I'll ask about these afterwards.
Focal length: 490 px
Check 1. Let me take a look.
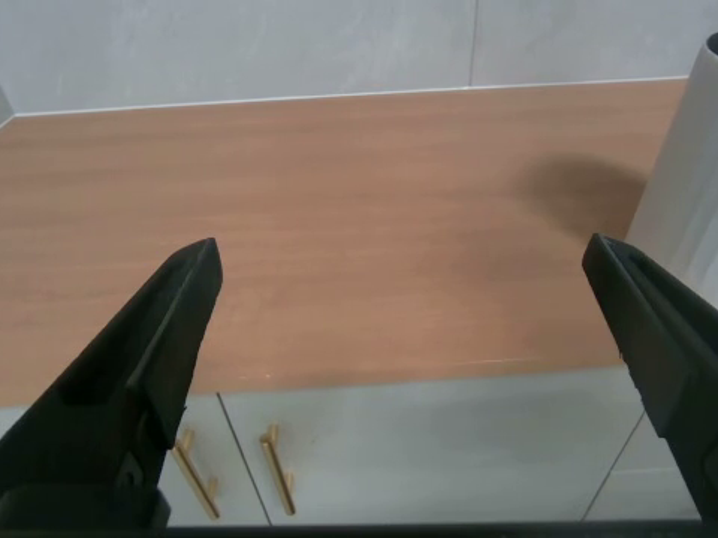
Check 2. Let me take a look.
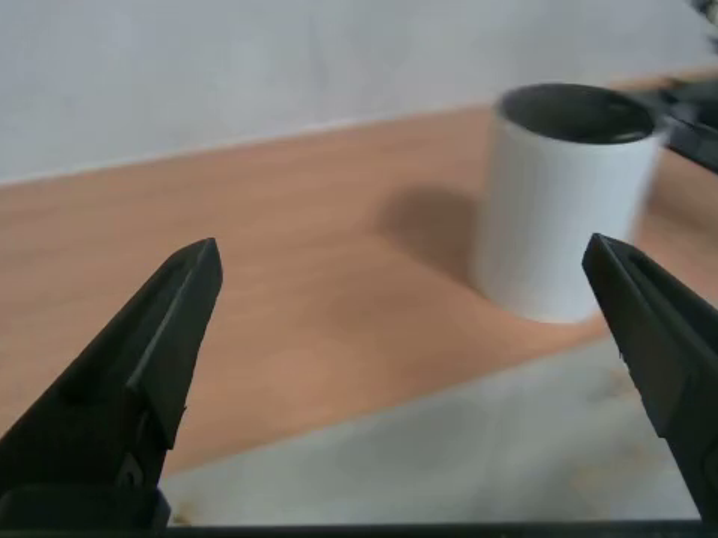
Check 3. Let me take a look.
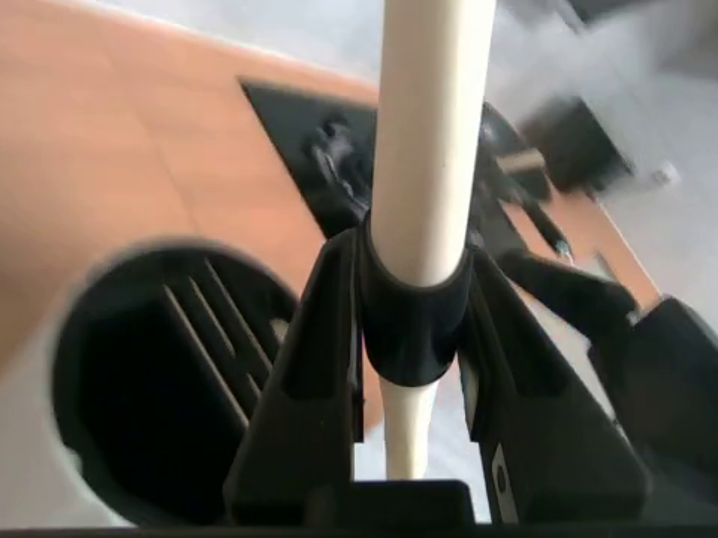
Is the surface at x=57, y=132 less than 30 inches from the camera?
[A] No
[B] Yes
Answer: [B] Yes
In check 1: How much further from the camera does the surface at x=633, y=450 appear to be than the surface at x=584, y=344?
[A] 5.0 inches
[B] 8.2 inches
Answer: [A] 5.0 inches
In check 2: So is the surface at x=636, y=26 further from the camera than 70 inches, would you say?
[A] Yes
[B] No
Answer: [B] No
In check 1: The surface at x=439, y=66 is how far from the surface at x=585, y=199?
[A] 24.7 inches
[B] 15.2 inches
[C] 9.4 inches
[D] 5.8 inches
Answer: [B] 15.2 inches
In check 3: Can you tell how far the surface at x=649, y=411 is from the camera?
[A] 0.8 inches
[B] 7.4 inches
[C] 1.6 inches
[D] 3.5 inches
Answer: [B] 7.4 inches
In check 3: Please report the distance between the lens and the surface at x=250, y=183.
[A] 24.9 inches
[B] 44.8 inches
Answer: [A] 24.9 inches
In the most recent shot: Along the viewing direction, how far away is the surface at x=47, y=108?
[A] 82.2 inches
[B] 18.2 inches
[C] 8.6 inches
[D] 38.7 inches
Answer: [B] 18.2 inches
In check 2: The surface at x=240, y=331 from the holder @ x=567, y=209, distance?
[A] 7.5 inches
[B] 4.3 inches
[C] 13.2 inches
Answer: [C] 13.2 inches
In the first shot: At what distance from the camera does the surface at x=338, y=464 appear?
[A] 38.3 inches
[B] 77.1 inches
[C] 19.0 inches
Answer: [C] 19.0 inches
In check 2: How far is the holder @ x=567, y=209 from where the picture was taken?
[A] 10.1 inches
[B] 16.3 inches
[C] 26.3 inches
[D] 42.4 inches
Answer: [B] 16.3 inches
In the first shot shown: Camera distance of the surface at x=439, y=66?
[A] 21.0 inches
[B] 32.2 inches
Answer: [B] 32.2 inches
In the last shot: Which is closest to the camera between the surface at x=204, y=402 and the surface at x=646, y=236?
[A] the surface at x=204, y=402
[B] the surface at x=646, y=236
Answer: [A] the surface at x=204, y=402
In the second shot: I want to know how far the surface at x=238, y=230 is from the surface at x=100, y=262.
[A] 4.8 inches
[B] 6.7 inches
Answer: [B] 6.7 inches
